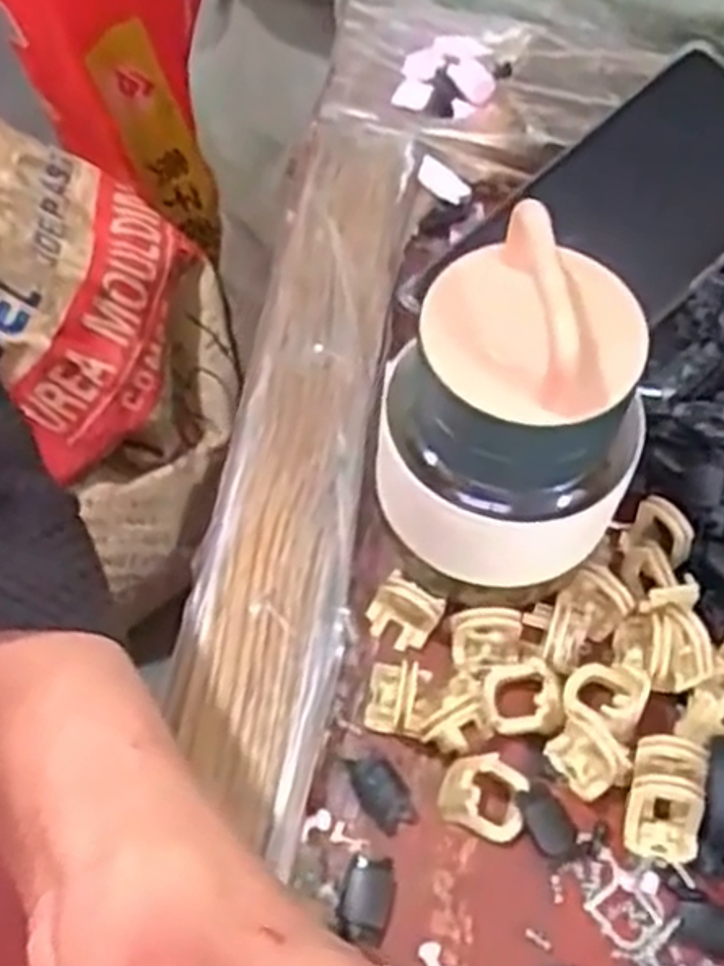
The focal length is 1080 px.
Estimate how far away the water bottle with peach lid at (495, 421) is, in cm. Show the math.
Opposite edges: (524, 199), (524, 597)
Actual size ≈ 11.6 cm
Size in the image = 597 - 199 = 398 px
Distance from the camera = focal length × actual size / size in the image = 1080 × 11.6 / 398 = 31.5 cm
